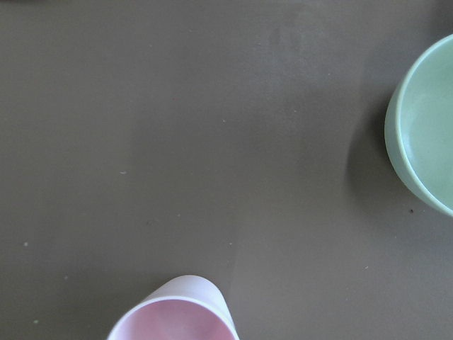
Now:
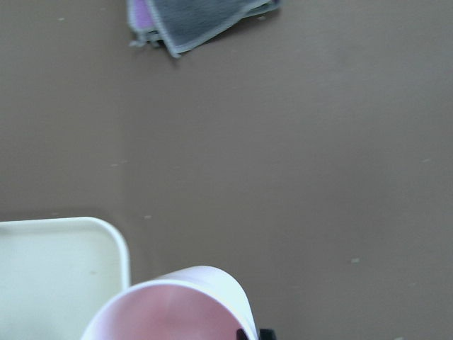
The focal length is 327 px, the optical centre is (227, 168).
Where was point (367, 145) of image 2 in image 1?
[78, 143]
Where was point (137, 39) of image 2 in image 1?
out of view
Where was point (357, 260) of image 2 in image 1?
[32, 244]
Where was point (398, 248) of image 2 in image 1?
[71, 243]
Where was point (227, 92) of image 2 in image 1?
out of view
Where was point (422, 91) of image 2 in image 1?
[143, 109]
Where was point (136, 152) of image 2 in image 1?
out of view
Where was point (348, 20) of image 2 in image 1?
[105, 20]
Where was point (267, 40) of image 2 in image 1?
[24, 14]
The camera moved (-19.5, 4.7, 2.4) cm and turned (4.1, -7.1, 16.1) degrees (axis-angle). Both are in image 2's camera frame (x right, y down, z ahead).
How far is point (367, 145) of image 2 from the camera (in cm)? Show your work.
Match in image 1: (78, 143)
Lens distortion: small
Without the rotation = (78, 143) rotated by (-4.1, 7.1, -16.1) degrees = (126, 202)
Shift in x = 126 - 367 = -241 px
Pixels from centre = 126 - 227 = -101 px
Depth = (focal length · move right - pixels from centre · move ahead) / shift = (327 · (-19.5) - (-101) · 2.4) / (-241) = (-6376.5 - (-242.4)) / (-241) = -6134.1 / (-241) = 25.5 cm
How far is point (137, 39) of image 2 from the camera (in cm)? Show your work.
Match in image 1: out of view, so can't triangulate
Estimated depth ≈ 29.4 cm
